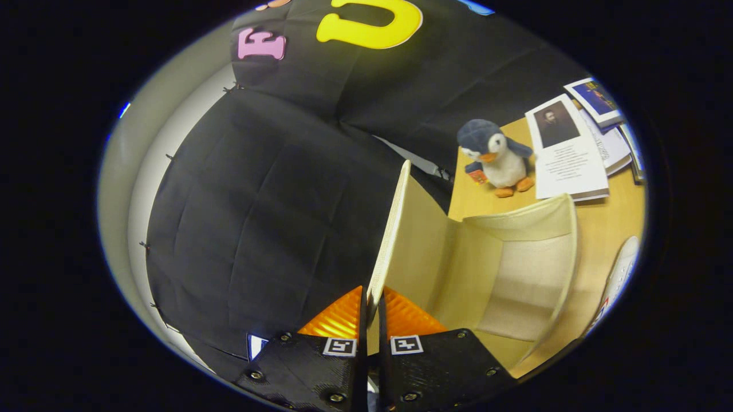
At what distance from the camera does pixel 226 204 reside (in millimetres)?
641

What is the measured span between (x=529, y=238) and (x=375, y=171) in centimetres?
77.7

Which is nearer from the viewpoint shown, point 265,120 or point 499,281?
point 499,281

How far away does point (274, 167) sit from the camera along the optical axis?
0.748m

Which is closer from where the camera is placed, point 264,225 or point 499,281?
point 499,281

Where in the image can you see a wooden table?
[607,229]

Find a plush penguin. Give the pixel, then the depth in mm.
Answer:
(497, 155), 297 mm

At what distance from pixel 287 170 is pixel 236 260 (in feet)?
1.702

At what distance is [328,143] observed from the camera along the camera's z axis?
856 mm

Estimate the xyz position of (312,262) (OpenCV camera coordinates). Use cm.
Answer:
(-26.3, 24.8, 76.4)

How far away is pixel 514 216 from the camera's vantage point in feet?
0.762

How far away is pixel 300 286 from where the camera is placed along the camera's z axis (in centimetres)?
72.5

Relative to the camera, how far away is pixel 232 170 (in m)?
0.665

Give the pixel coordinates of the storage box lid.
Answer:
(395, 229)

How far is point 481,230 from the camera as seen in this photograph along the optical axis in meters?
0.312

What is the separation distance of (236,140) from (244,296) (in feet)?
2.783

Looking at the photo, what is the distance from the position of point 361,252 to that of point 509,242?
25.38 inches

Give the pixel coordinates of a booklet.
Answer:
(564, 150)

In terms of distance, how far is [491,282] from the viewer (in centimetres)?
31.4

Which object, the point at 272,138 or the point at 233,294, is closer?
the point at 233,294

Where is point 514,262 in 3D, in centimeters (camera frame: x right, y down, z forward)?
(29.2, 11.8, 29.6)
